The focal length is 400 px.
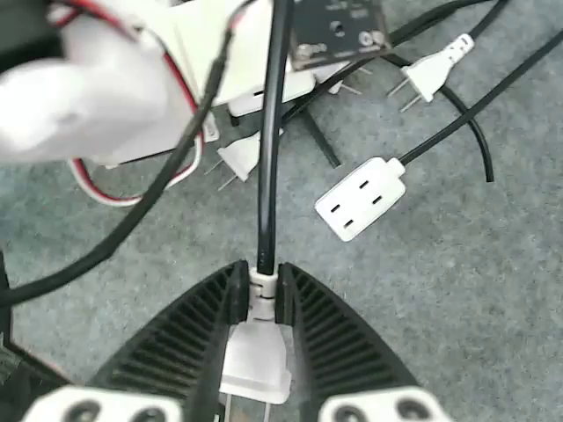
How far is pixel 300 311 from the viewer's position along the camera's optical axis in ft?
0.349

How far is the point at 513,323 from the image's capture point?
0.275 m

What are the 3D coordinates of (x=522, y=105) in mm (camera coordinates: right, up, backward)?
(144, 66, -247)

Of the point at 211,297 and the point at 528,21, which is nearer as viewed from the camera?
the point at 211,297

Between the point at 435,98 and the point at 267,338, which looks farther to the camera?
the point at 435,98

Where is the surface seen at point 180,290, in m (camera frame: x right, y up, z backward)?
(-0.071, -0.052, -0.259)

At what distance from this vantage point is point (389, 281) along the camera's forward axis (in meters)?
0.265

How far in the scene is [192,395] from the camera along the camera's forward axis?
0.078 metres

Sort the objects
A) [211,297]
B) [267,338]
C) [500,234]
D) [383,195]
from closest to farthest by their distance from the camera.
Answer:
[211,297] → [267,338] → [383,195] → [500,234]

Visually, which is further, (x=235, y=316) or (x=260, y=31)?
(x=260, y=31)

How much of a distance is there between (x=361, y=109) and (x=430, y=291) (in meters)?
0.129

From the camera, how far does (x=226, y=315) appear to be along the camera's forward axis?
0.353 feet

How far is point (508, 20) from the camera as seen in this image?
0.780 ft

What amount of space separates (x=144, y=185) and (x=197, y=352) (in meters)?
0.177

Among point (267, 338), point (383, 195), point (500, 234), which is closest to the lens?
point (267, 338)

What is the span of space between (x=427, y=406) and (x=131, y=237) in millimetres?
217

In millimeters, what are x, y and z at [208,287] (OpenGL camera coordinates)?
(-23, -22, -113)

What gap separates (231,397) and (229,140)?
0.175 meters

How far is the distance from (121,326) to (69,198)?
8.9 centimetres

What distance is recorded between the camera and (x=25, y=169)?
239mm

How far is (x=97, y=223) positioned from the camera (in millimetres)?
248

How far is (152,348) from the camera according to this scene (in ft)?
0.291

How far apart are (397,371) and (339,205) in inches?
6.06
